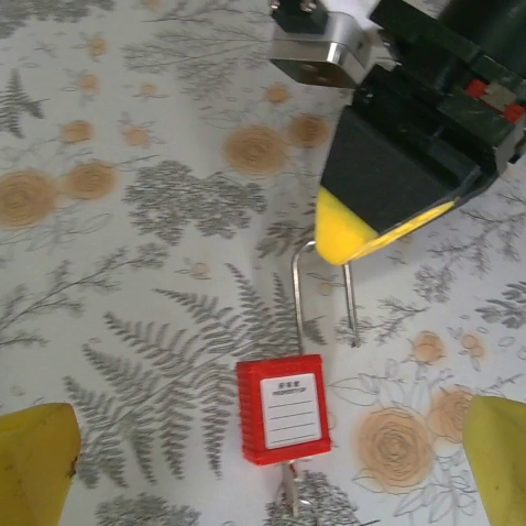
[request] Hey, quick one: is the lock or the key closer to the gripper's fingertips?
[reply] the lock
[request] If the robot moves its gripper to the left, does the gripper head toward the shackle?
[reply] no
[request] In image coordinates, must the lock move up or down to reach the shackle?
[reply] up
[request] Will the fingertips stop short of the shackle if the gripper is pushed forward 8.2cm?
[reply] yes
